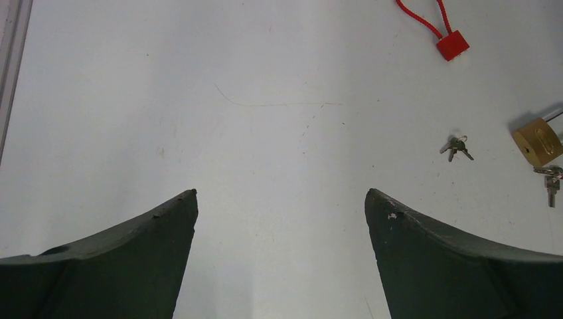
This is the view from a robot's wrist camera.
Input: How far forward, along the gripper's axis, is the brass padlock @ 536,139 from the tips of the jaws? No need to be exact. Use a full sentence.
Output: For the fingertips to be even with the brass padlock @ 536,139, the arm must advance 7 in.
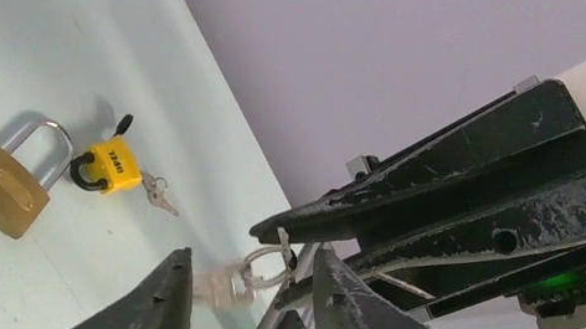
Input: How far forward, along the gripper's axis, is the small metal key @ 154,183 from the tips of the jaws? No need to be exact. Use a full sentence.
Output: For the fingertips to be even with the small metal key @ 154,183, the arm must advance 11 in.
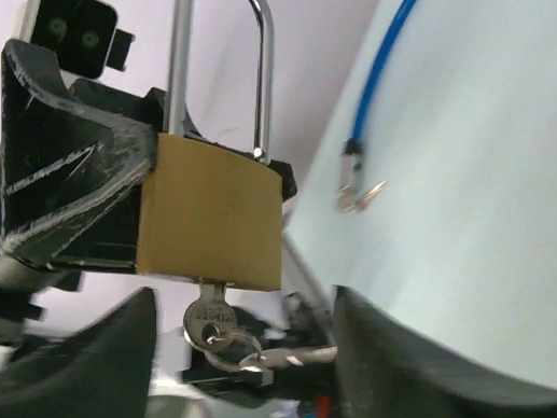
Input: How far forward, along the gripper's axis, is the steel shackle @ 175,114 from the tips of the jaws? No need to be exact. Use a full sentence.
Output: For the fingertips to be even with the steel shackle @ 175,114, the arm must advance 2 in.
